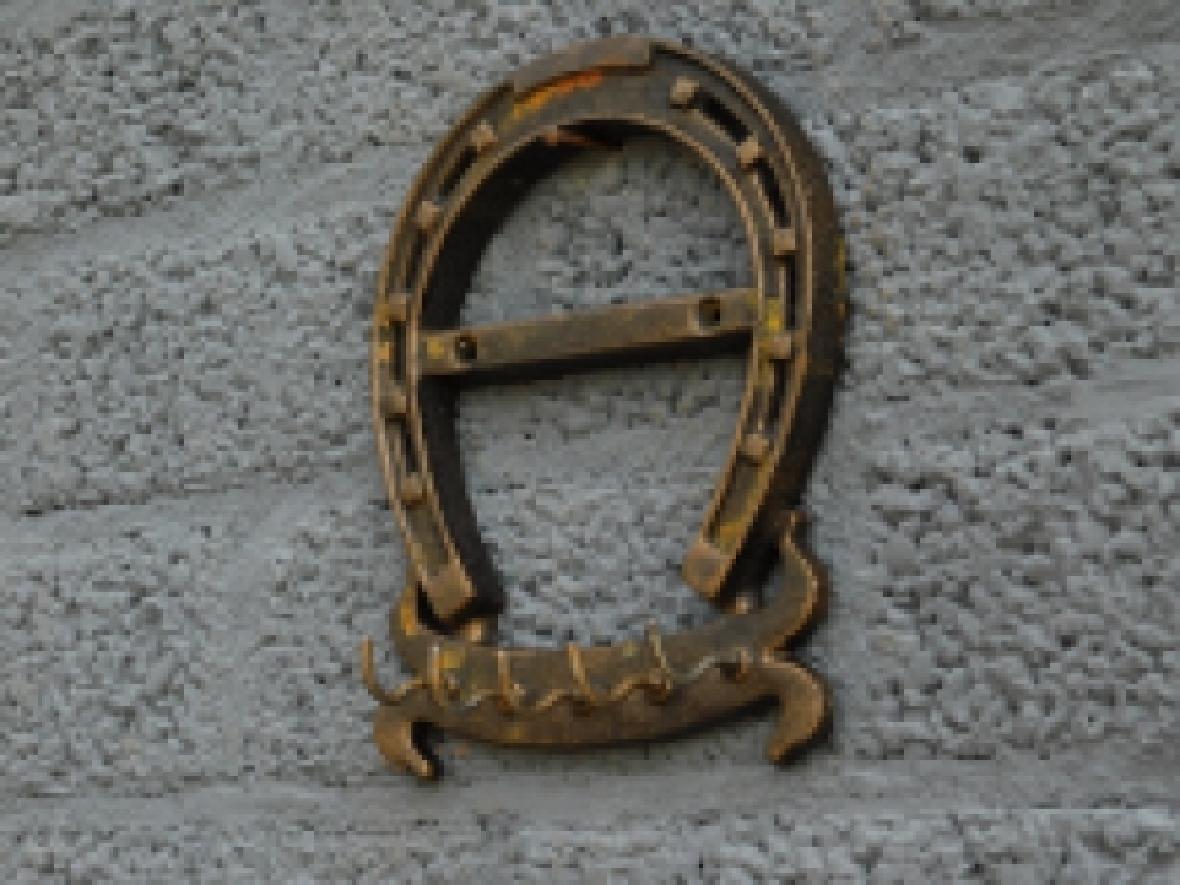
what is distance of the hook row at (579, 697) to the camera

0.670 m

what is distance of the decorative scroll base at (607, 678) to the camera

0.673 m

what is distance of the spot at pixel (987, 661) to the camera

0.634 m

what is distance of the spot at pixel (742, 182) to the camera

0.666 m

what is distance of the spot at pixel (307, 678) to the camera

0.724 m

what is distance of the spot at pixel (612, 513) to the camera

0.686 m

